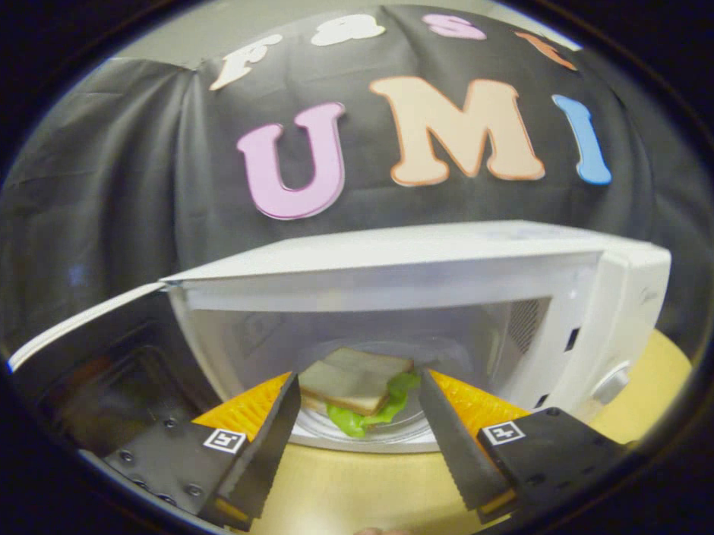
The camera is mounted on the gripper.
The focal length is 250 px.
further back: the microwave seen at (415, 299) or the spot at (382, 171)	spot at (382, 171)
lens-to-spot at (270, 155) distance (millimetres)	501
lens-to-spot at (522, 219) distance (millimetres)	430
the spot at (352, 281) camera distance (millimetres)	142
